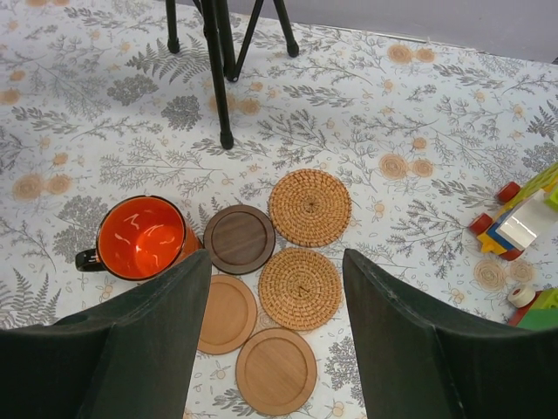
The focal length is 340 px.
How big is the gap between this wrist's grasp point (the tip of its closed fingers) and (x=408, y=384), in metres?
0.082

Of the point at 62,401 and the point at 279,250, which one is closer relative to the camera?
the point at 62,401

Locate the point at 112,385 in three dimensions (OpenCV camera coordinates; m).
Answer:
(-0.032, 0.033, 0.064)

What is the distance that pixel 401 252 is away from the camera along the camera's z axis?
0.429m

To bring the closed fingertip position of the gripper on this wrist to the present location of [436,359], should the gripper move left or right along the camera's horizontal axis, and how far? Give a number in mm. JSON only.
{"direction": "right", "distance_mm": 30}

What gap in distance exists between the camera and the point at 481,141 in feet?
1.592

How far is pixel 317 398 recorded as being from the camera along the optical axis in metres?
0.374

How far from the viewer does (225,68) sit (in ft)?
1.599

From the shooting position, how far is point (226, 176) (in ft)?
1.521

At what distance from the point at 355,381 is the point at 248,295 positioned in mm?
153

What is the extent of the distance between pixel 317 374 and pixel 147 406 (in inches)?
13.28

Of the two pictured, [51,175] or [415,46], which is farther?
[415,46]

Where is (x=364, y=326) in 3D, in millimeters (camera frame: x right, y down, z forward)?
(28, 37, 112)

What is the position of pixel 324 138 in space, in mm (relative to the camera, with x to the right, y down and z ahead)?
(64, -106, 485)

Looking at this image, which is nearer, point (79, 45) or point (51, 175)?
point (51, 175)

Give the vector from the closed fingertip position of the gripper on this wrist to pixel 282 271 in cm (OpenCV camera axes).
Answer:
(0.5, 5.1, 26.6)

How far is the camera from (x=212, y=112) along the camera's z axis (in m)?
0.499

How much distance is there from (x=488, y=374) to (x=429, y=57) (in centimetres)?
59.4

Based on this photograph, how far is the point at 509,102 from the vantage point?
50.9 centimetres

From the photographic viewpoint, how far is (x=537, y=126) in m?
0.495

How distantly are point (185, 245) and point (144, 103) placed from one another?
276mm

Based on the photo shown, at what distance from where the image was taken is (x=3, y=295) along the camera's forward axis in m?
0.408

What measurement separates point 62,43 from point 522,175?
0.721 m

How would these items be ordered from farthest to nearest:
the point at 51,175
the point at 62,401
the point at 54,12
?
the point at 54,12
the point at 51,175
the point at 62,401

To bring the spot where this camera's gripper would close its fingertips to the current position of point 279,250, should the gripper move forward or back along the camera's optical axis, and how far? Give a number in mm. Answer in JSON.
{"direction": "forward", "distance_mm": 276}

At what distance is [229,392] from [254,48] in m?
0.487

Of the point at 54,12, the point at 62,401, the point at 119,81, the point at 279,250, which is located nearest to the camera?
the point at 62,401
